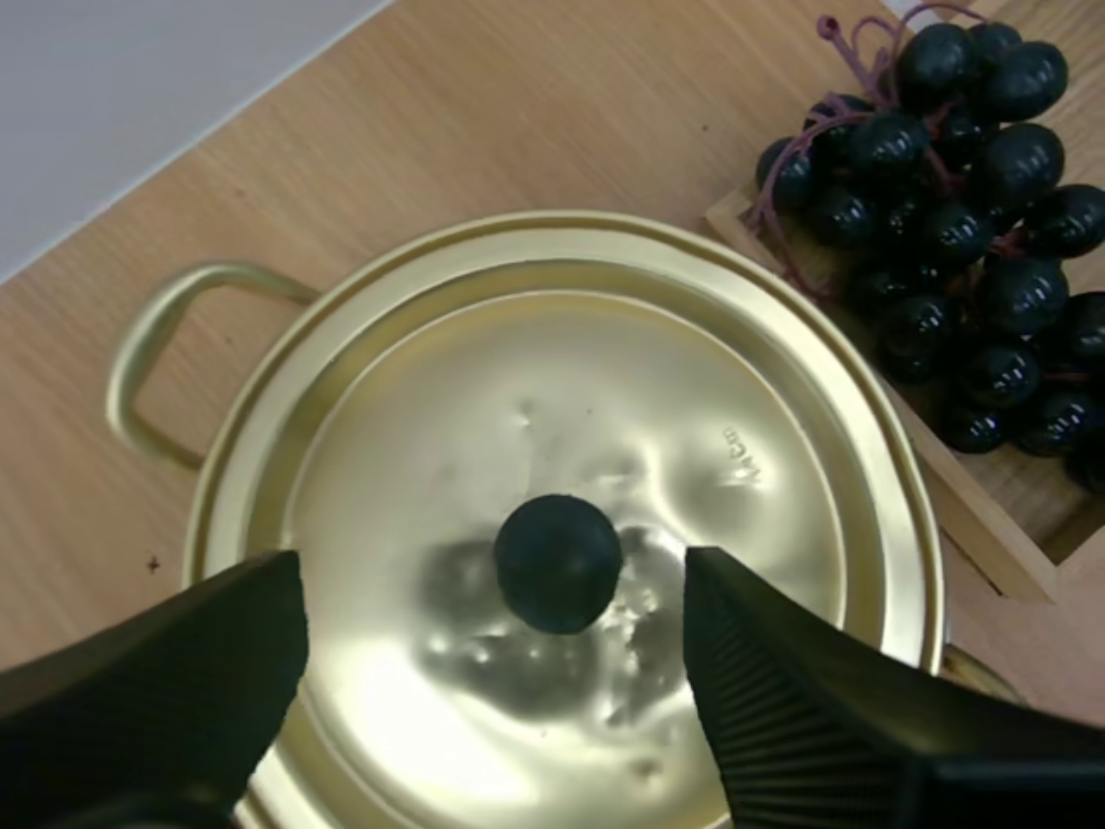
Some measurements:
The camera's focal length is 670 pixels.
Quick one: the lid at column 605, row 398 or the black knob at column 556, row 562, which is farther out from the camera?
The lid is the more distant one.
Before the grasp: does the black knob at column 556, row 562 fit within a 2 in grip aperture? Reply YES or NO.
YES
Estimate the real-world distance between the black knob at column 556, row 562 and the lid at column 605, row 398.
approx 4.9 cm
